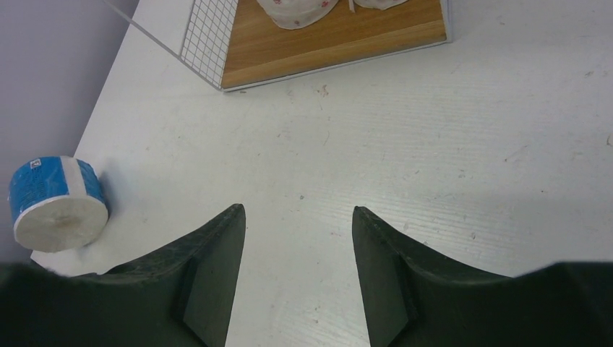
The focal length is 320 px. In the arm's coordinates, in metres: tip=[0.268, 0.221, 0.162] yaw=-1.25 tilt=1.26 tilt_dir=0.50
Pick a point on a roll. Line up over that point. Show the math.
Roll: at (56, 200)
Going straight down, the gripper lands at: (386, 246)
Offset right in the picture ≈ -0.418 m
Offset up in the picture ≈ 0.073 m
Picture right, in the arm's axes = (cos(yaw), sin(yaw)) = (cos(-1.25), sin(-1.25)) = (0.315, -0.949)
Picture up, in the arm's axes = (-sin(yaw), cos(yaw)) = (0.949, 0.315)
Move = offset right * picture right + offset up * picture up = -0.418 * (0.315, -0.949) + 0.073 * (0.949, 0.315) = (-0.062, 0.420) m
New position = tip + move = (0.268, 0.221) + (-0.062, 0.420) = (0.206, 0.641) m
Distance to move = sqrt((-0.062)^2 + 0.420^2) = 0.425 m
Lined up already (within 0.02 m)? 0.425 >= 0.02, so no
